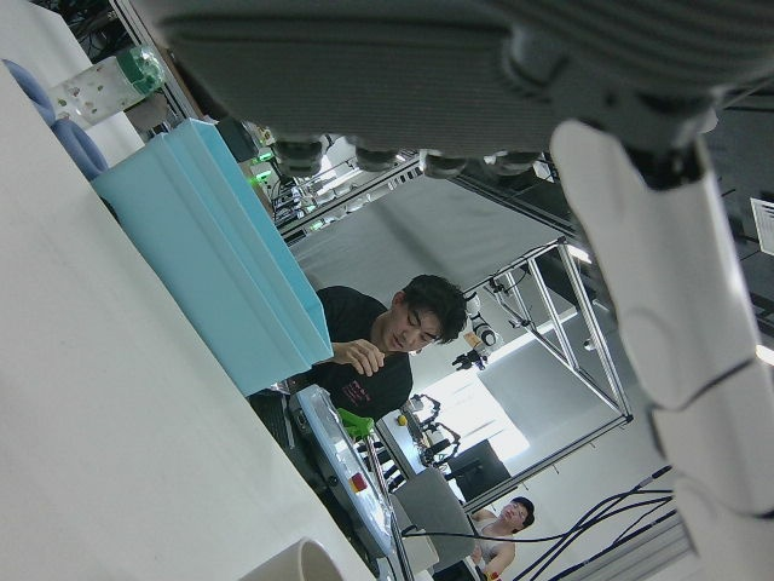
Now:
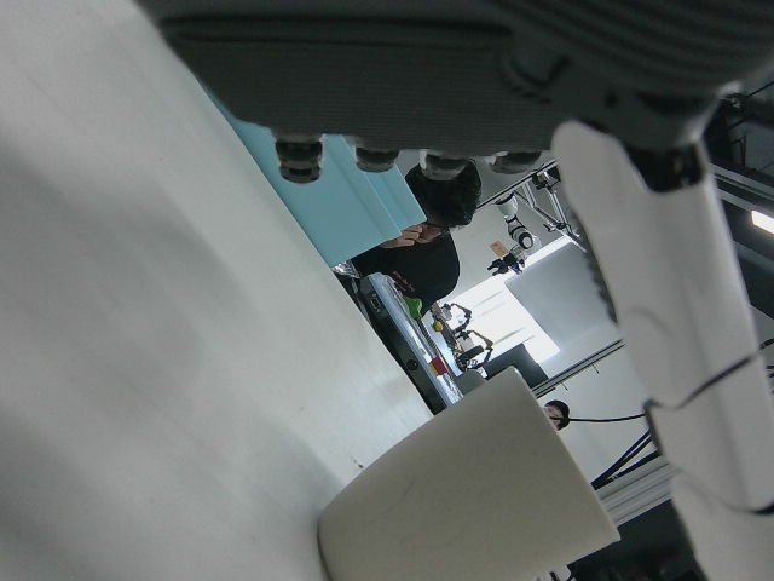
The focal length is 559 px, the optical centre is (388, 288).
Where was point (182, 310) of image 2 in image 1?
[43, 487]
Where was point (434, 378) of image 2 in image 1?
[353, 494]
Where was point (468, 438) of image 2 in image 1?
out of view
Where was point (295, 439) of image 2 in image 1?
out of view
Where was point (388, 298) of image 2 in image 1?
[314, 415]
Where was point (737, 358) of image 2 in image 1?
on the gripper
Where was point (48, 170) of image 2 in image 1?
out of view
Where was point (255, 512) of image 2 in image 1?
out of view
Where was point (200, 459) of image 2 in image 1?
out of view
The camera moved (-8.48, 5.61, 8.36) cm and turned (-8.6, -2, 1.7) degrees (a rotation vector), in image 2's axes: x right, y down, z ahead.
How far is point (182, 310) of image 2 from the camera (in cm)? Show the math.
In image 1: (43, 487)
Lens distortion: small
Corrected for the turn = (43, 487) rotated by (8.6, 2, -1.7) degrees = (87, 403)
Disparity in x = 87 - 182 = -95 px
Pixels from centre = 87 - 388 = -301 px
Depth = (focal length * move right - pixels from centre * move ahead) / disparity = (559 * (-8.48) - (-301) * 8.36) / (-95) = (-4740.32 - (-2516.36)) / (-95) = -2223.96 / (-95) = 23.4 cm
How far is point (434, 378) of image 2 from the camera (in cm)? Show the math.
In image 1: (353, 494)
Lens distortion: small
Corrected for the turn = (353, 494) rotated by (8.6, 2, -1.7) degrees = (378, 403)
Disparity in x = 378 - 434 = -56 px
Pixels from centre = 378 - 388 = -10 px
Depth = (focal length * move right - pixels from centre * move ahead) / disparity = (559 * (-8.48) - (-10) * 8.36) / (-56) = (-4740.32 - (-83.6)) / (-56) = -4656.72 / (-56) = 83.2 cm
